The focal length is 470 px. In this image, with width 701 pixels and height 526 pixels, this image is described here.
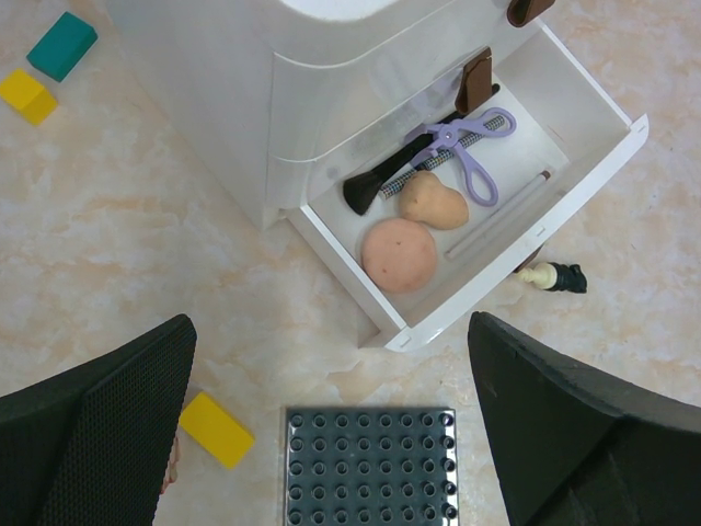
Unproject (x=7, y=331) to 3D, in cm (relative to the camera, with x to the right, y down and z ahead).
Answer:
(-24.0, 4.8, 31.8)

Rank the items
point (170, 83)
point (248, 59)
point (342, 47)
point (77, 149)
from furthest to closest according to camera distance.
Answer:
point (77, 149) > point (170, 83) > point (248, 59) > point (342, 47)

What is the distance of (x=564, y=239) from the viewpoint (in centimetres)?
41.5

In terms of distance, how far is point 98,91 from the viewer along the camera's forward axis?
14.25 inches

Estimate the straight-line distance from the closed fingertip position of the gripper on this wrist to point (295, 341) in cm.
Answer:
21.3

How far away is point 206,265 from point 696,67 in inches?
20.11

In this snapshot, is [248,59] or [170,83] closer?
[248,59]

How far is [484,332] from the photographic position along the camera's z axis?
13.5 cm

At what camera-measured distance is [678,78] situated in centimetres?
47.4

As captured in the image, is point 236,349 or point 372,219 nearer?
point 236,349

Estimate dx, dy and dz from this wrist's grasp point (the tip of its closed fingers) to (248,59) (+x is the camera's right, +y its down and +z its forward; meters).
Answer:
(-0.031, -0.092, 0.019)

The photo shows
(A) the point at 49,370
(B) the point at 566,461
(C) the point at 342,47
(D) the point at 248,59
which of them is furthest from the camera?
(A) the point at 49,370

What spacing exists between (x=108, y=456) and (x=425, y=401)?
0.995 ft

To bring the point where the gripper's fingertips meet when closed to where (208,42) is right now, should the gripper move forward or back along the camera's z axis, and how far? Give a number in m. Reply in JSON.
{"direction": "forward", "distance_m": 0.042}

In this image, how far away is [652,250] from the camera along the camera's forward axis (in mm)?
431

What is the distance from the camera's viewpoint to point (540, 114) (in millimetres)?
414

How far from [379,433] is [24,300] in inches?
10.70

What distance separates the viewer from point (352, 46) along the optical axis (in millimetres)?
145

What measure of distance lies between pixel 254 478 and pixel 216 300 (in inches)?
5.11

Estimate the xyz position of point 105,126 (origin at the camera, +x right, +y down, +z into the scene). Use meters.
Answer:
(-0.190, -0.106, 0.358)

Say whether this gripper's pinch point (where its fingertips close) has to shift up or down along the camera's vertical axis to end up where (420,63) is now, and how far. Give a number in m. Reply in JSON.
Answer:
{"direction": "up", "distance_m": 0.105}

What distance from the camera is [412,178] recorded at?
35.7cm

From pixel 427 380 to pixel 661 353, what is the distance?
8.31 inches

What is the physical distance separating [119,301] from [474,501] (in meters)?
0.303

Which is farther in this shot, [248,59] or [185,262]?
[185,262]

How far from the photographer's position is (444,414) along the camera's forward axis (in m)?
0.359

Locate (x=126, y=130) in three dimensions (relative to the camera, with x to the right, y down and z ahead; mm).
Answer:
(-175, -103, 360)
